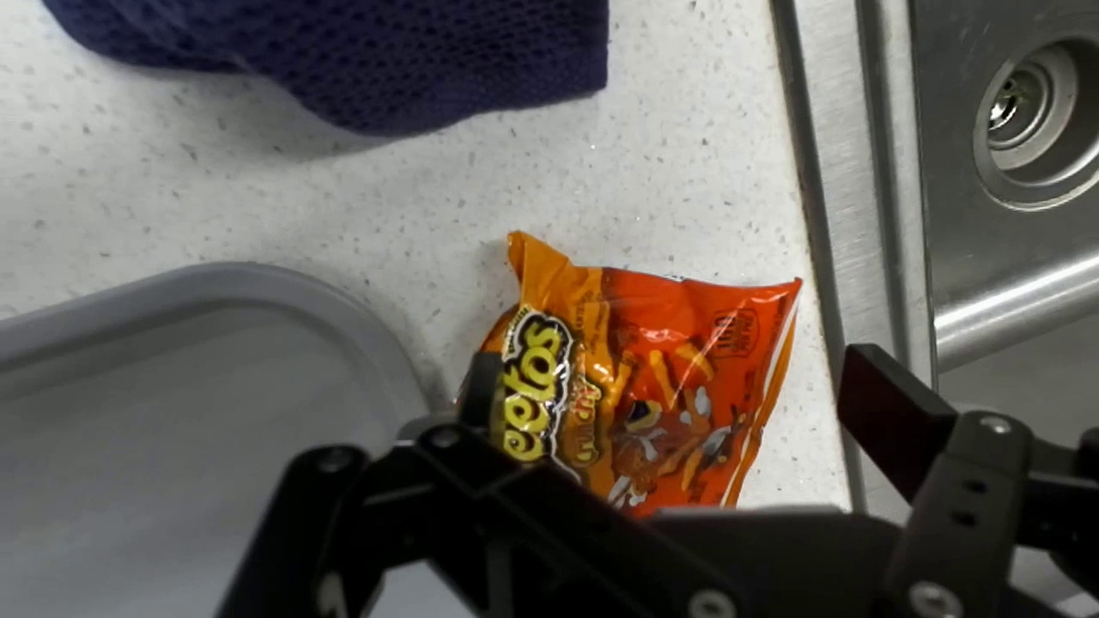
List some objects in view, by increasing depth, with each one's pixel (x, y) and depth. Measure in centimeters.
1. dark blue cloth: [384, 67]; 15.5 cm
2. orange Cheetos bag: [652, 392]; 20.3 cm
3. gray plastic tray: [148, 428]; 22.7 cm
4. stainless steel sink: [947, 151]; 38.1 cm

